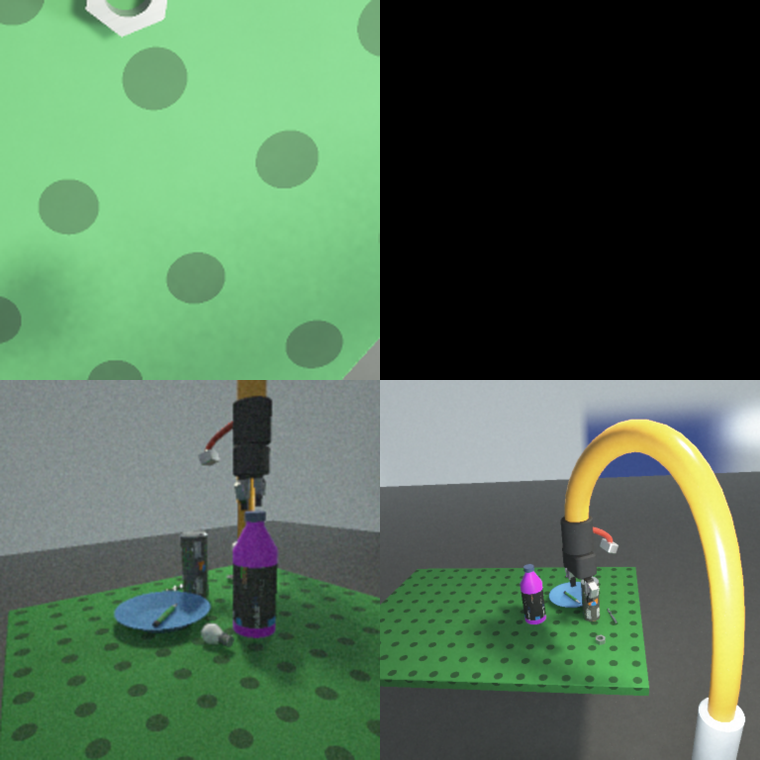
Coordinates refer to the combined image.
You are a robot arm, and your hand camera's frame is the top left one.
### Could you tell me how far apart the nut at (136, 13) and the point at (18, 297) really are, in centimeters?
about 12.2 cm

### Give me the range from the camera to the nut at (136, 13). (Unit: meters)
about 0.251 m

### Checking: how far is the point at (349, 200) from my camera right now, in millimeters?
about 301 mm

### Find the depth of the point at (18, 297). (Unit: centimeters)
about 29.9 cm

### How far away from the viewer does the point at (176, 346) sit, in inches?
about 12.5 in

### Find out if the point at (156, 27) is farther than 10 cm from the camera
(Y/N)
Y

